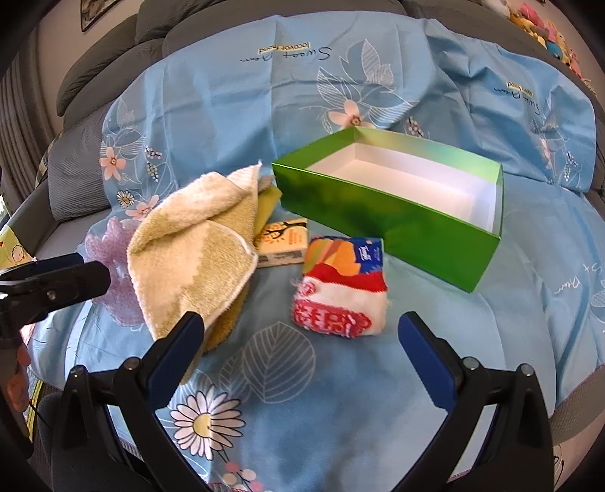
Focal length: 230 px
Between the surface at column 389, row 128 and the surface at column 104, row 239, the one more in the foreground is the surface at column 104, row 239.
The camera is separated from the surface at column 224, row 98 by 0.361 m.
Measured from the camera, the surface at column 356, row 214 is 0.233 m away.
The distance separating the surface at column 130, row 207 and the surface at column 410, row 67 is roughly 0.695 m.
